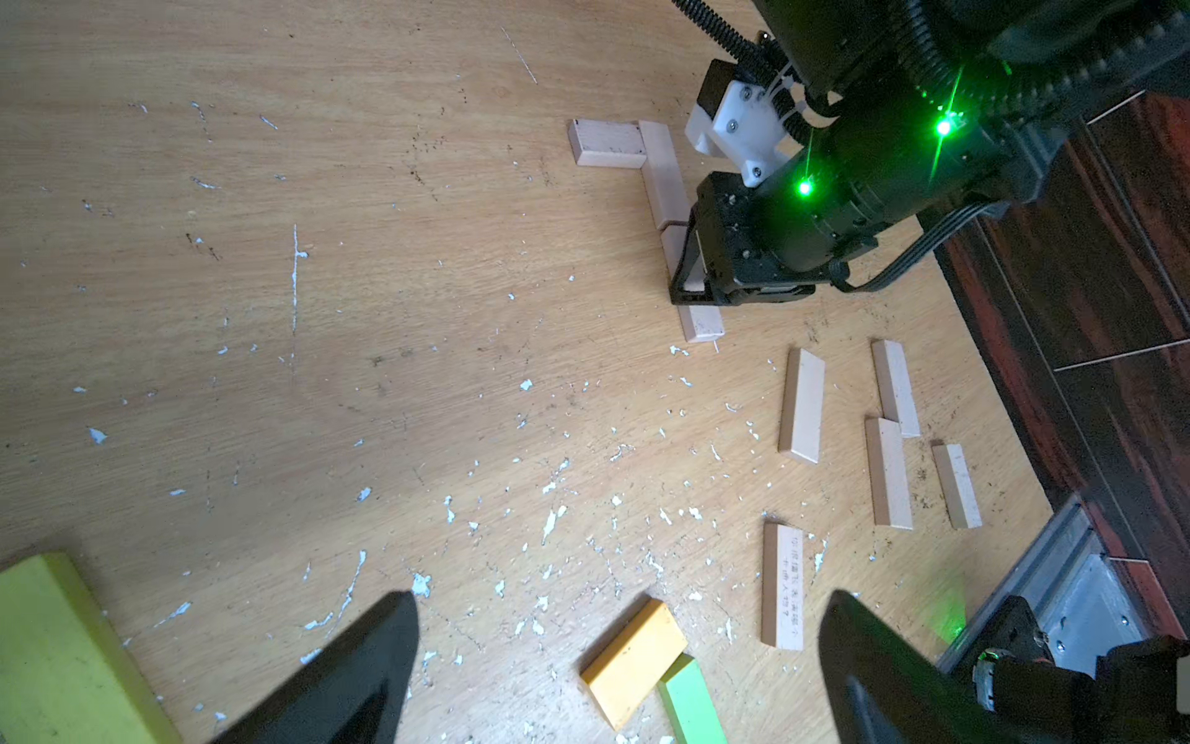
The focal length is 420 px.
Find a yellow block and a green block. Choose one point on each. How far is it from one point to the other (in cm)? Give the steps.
Yellow block: at (625, 670), depth ≈ 23.4 cm
Green block: at (683, 690), depth ≈ 24.7 cm
Gap in the image plane ≈ 4.0 cm
Depth gap = 24.7 - 23.4 = 1.3 cm
Distance = √(gap in the image plane² + depth gap²) = √(4.0² + 1.3²) = 4.2 cm
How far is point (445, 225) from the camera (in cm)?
27.0
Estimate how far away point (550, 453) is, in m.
0.261
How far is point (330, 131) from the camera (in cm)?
25.5
